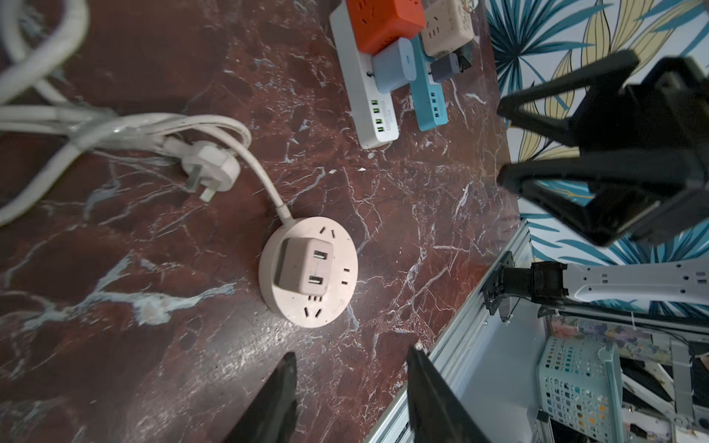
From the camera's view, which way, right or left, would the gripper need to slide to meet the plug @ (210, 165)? left
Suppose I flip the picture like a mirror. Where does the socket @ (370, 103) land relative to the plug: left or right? left
